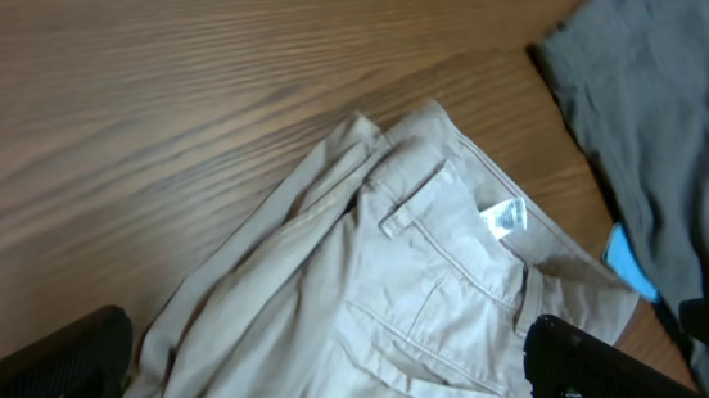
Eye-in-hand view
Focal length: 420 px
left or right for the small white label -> Right.
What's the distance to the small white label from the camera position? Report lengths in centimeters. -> ~29.3 cm.
